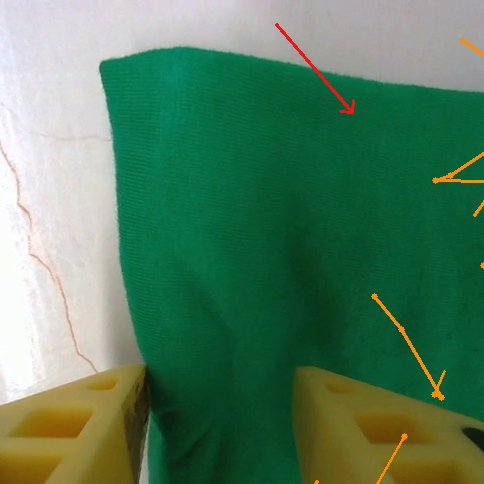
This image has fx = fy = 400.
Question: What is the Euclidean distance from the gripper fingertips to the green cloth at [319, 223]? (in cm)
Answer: Approx. 5.1 centimetres

